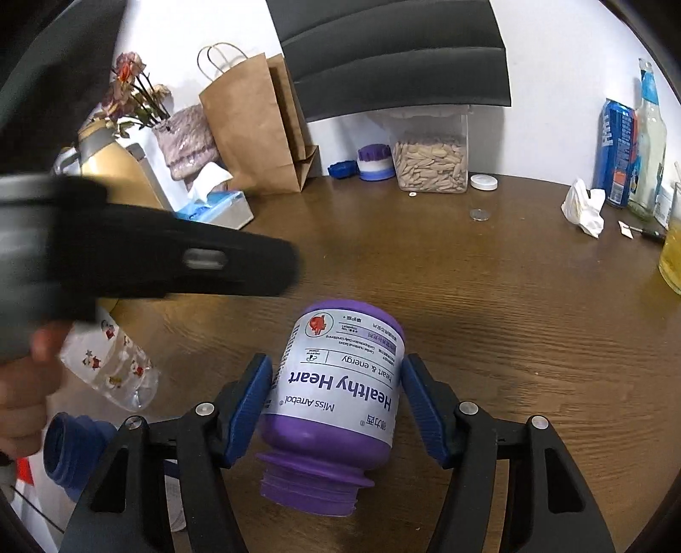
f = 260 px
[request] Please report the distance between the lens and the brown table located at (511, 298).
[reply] 6.8 inches
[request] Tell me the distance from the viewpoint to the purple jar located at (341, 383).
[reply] 3.7 inches
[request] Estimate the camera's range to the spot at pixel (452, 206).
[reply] 11.3 inches
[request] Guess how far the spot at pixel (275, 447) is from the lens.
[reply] 3.3 inches
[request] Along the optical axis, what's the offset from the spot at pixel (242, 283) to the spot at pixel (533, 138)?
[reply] 7.5 inches
